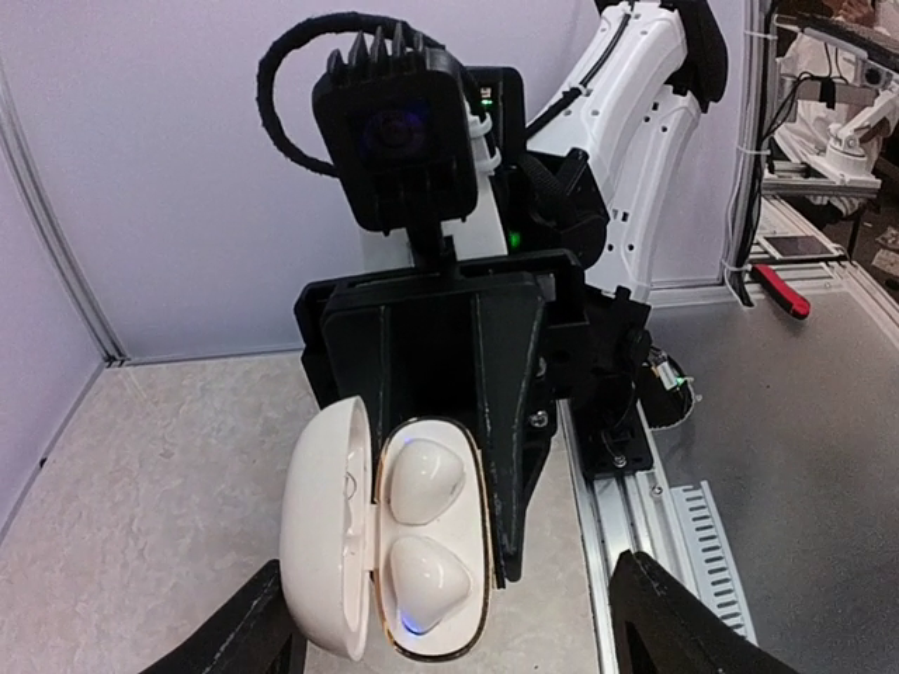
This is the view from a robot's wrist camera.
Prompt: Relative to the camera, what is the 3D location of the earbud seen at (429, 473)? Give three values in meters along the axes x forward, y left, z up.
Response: (0.093, 0.004, -0.026)

